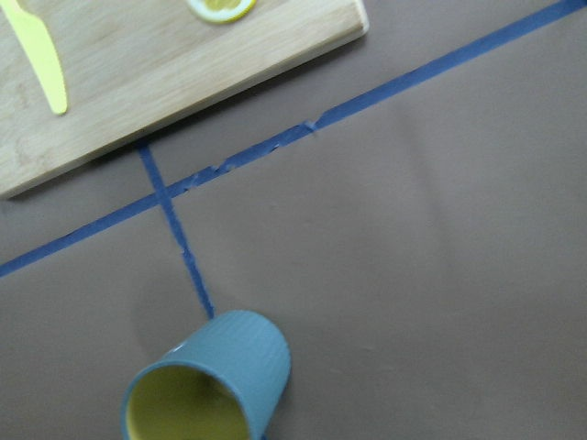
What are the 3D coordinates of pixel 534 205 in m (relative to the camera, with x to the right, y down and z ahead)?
(0.156, -0.008, 0.276)

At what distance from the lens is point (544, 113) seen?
0.268 meters

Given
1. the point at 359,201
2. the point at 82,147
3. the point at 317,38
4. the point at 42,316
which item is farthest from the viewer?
the point at 42,316

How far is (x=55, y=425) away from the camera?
0.401 meters

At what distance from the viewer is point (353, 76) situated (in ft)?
0.954

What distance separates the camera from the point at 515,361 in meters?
0.291

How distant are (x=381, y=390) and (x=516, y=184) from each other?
0.175m

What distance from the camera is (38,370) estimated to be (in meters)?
0.395

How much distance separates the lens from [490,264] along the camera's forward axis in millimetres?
287

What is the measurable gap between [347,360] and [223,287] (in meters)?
0.111

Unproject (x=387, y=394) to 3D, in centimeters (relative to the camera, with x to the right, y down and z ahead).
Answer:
(6.9, 13.1, 31.6)

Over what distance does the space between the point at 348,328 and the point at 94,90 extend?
0.258m

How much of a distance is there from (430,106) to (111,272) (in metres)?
0.285

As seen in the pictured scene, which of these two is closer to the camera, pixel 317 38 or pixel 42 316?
pixel 317 38

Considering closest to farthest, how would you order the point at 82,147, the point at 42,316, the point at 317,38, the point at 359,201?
the point at 317,38
the point at 359,201
the point at 82,147
the point at 42,316

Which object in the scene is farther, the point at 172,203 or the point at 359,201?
the point at 172,203

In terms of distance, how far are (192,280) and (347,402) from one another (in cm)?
15.4

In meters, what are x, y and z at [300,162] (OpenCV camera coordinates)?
(0.004, -0.040, 0.306)

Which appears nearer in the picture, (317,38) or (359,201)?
(317,38)

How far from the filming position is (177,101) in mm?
298

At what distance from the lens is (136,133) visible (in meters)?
0.314

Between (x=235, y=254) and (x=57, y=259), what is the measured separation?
168 millimetres

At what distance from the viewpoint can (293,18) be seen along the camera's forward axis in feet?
0.889
